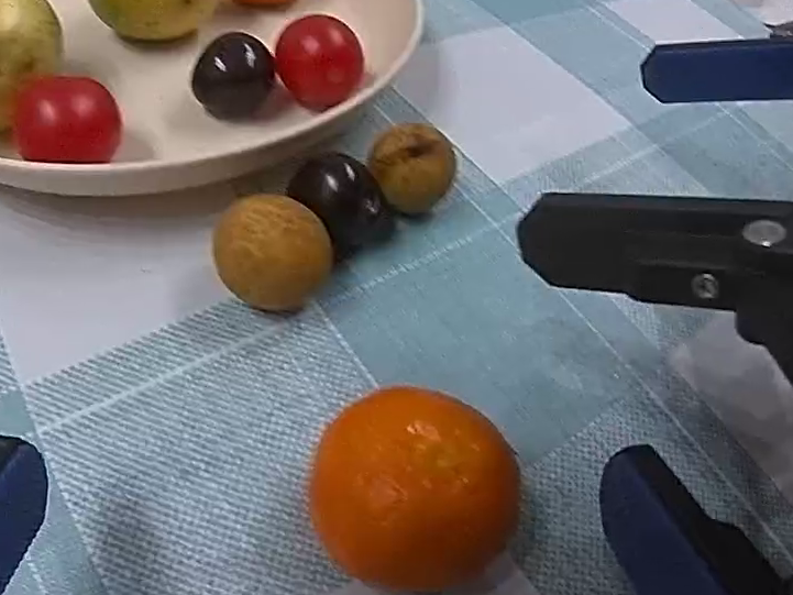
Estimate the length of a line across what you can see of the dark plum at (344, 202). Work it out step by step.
Actual size ~ 2.8 cm
Opposite edges: (311, 160), (378, 245)
Apparent size = sqrt((378 - 311)**2 + (245 - 160)**2) = 108 px
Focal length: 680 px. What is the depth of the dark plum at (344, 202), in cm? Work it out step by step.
Depth = focal length * actual size / apparent size = 680 * 2.8 / 108 = 17.6 cm
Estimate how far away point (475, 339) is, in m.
0.170
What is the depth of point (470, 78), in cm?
24.7
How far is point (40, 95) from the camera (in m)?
0.170
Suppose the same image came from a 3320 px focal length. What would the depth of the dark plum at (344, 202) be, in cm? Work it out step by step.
Depth = focal length * actual size / apparent size = 3320 * 2.8 / 108 = 86.1 cm
